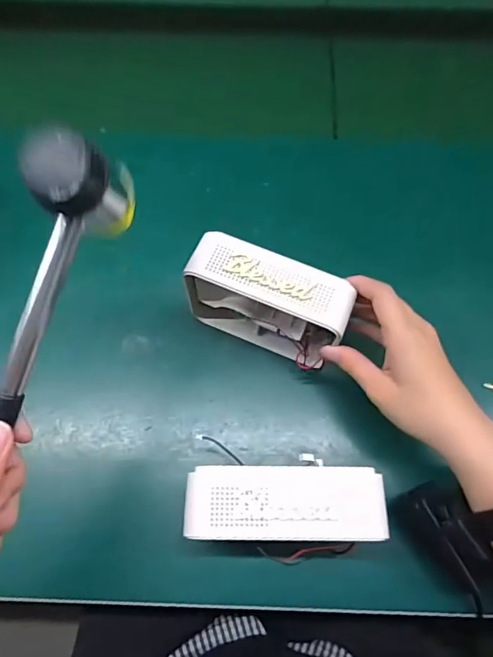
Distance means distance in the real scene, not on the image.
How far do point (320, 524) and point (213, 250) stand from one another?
198 millimetres

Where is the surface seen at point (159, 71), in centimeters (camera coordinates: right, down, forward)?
(-12.9, -38.1, 68.5)

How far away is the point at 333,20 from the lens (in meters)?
0.63

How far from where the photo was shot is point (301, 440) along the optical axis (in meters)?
0.39

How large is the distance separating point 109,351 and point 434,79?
0.50 m

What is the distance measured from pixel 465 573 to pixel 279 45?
2.212ft

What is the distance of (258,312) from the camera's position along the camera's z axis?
0.37 metres

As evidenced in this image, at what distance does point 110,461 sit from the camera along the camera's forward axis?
0.39 metres

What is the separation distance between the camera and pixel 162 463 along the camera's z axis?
15.21 inches

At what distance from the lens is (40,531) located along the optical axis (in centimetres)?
38.1

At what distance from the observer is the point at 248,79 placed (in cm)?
68.1

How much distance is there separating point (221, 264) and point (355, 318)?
125mm

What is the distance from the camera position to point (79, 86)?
664mm

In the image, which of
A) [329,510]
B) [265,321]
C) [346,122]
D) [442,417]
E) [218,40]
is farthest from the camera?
[218,40]

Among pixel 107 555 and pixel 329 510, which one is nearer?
pixel 329 510

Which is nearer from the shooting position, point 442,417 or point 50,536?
point 442,417

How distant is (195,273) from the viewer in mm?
338

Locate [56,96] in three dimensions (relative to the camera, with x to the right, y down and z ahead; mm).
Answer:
(-268, -328, 653)

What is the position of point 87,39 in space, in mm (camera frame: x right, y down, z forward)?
(-228, -415, 664)

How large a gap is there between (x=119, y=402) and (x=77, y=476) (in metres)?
0.07

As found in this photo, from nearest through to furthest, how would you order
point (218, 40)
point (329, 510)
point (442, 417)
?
point (329, 510)
point (442, 417)
point (218, 40)

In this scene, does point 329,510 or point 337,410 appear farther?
point 337,410

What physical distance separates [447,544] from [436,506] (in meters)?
0.03
